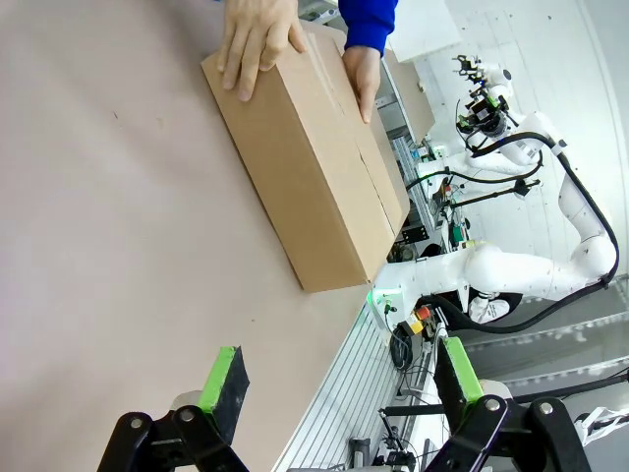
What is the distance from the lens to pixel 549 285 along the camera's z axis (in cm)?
79.0

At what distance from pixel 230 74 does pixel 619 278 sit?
13.935 ft

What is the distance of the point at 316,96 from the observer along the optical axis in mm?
443

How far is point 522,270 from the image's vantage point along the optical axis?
2.702ft

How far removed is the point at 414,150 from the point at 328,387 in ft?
5.044

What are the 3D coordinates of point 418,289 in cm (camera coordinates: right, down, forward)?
(29.8, 13.9, 99.2)

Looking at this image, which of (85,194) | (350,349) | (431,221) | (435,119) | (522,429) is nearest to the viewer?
(522,429)

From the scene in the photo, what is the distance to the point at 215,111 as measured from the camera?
42.2cm

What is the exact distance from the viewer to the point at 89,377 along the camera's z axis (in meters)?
0.232

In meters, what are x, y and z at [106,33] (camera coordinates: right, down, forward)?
(-0.224, -0.223, 0.291)

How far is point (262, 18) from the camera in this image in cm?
34.3

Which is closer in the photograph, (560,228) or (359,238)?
(359,238)

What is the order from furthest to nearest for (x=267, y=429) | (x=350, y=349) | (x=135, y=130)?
(x=350, y=349) → (x=267, y=429) → (x=135, y=130)

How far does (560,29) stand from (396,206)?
2.946m

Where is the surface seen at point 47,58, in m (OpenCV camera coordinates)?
(-0.249, -0.170, 0.232)

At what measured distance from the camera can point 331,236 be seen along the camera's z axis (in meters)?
0.448

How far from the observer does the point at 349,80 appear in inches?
22.72

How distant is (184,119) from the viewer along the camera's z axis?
0.377m

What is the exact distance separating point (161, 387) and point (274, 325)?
0.181m

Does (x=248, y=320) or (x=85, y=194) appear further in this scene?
(x=248, y=320)

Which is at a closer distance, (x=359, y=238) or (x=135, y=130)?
(x=135, y=130)

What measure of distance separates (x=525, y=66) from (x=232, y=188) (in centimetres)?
305.7

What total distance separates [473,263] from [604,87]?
2.727 metres
